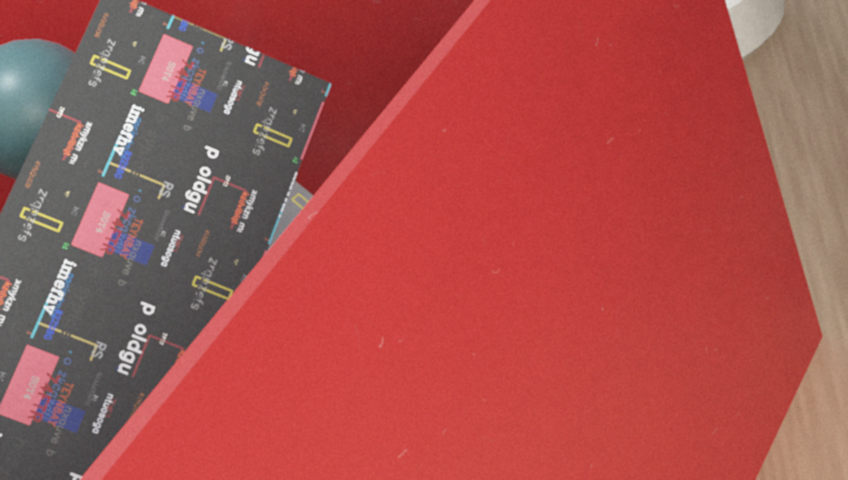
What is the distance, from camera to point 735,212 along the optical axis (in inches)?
19.04

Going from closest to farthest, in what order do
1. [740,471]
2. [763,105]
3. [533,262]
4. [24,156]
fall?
1. [533,262]
2. [740,471]
3. [24,156]
4. [763,105]

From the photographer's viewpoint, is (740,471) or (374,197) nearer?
(374,197)

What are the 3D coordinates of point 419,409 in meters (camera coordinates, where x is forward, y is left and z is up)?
(0.351, 0.001, -0.040)

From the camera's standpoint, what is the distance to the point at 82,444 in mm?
397

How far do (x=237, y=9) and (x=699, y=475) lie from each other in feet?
0.835

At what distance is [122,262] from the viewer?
41.5cm

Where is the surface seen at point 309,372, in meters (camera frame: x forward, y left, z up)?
(0.318, 0.024, -0.028)

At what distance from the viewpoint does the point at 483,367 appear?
371mm

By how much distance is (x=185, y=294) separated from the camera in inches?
16.42

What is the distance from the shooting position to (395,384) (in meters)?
0.343

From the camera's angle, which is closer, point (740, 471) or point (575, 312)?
point (575, 312)

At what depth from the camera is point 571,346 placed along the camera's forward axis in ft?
1.329

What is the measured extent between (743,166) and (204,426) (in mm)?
250

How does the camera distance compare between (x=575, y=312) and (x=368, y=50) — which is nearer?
(x=575, y=312)

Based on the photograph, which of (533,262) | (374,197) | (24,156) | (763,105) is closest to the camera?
(374,197)

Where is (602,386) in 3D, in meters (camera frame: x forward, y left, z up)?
(0.420, -0.050, -0.041)

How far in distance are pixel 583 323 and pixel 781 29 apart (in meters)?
0.360

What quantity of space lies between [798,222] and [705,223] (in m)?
0.153

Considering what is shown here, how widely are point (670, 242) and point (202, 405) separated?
198mm

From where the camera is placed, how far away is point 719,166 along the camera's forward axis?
47.2 centimetres

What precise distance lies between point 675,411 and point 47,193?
198 mm

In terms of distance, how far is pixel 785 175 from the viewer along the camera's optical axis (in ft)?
2.074
